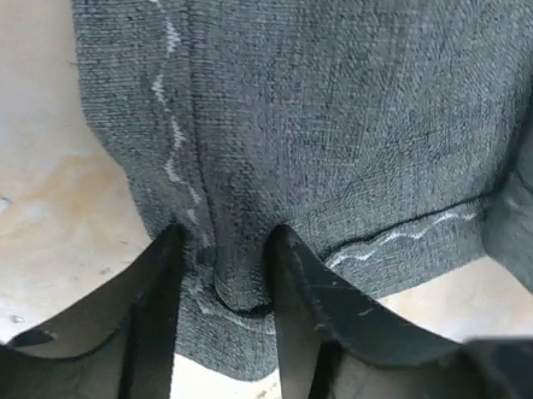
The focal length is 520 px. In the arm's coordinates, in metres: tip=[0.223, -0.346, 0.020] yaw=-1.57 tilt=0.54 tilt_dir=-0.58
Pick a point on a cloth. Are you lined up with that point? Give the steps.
Cloth: at (403, 64)
Spot straight below the gripper: (225, 237)
Gap right in the image ≈ 0.052 m
Gap up in the image ≈ 0.046 m
Image right, in the arm's axes = (cos(yaw), sin(yaw)) = (cos(-1.57), sin(-1.57)) = (0.001, -1.000)
Image up, in the arm's axes = (-sin(yaw), cos(yaw)) = (1.000, 0.001)
Move = gap right × image right + gap up × image up = 0.052 × (0.001, -1.000) + 0.046 × (1.000, 0.001) = (0.046, -0.052) m
New position = tip + move = (0.223, -0.346) + (0.046, -0.052) = (0.269, -0.398) m
Length of the move = √(0.046² + (-0.052)²) = 0.069 m
Lined up (within 0.02 m)? 0.069 ≥ 0.02, so no
